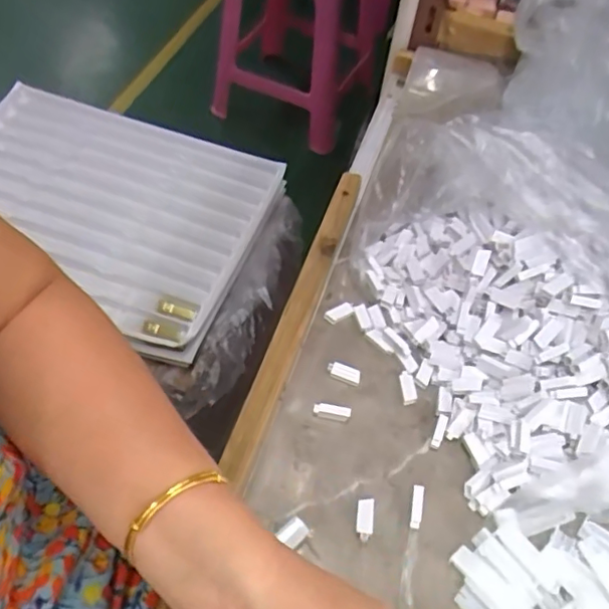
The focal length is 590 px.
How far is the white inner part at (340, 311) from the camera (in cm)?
46.4
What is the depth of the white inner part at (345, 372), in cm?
43.2
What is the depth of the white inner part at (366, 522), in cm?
37.0
